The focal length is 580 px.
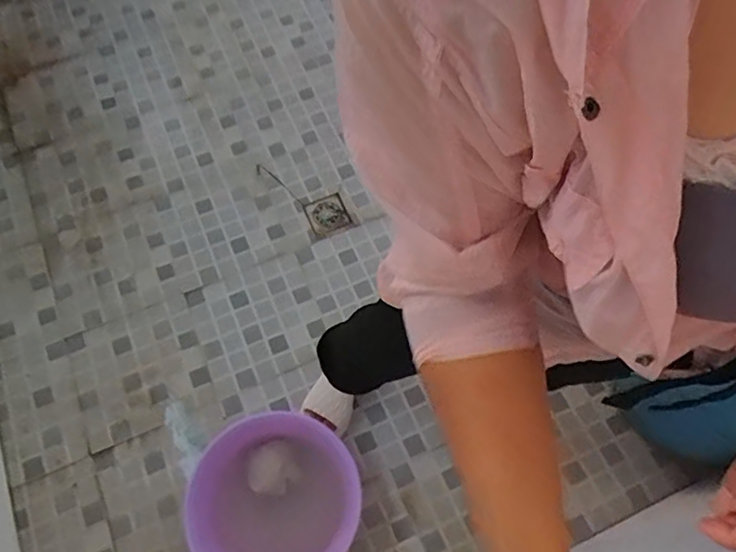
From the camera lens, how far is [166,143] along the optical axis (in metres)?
1.652

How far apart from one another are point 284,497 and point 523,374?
964mm

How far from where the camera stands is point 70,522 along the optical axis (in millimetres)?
1243

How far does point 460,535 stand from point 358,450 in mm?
281

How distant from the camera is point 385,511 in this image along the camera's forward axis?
125.8 centimetres

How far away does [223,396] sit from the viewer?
135.4cm

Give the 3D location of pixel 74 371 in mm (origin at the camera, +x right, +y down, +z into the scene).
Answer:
(-718, 234, 1414)

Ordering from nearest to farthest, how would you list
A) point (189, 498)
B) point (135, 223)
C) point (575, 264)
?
point (575, 264)
point (189, 498)
point (135, 223)

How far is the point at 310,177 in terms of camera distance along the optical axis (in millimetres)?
1565

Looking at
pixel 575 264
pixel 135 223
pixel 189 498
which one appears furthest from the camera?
pixel 135 223

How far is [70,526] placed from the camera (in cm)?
123.8

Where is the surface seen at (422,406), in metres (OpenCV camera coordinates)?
(0.129, 0.307, 1.358)

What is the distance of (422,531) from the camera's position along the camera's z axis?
1246 mm

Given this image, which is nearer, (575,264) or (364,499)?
(575,264)

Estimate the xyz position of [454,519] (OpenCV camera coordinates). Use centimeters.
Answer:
(18.8, 52.6, 125.0)

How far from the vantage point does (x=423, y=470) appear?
1298 mm

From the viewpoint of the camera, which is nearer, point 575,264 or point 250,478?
point 575,264

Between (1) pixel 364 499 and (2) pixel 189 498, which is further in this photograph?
(1) pixel 364 499

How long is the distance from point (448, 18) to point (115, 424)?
1.382 m

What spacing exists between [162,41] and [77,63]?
0.250 meters

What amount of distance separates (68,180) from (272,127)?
1.815 ft

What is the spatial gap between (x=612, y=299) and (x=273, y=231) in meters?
1.306

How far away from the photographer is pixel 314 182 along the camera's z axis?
61.65 inches
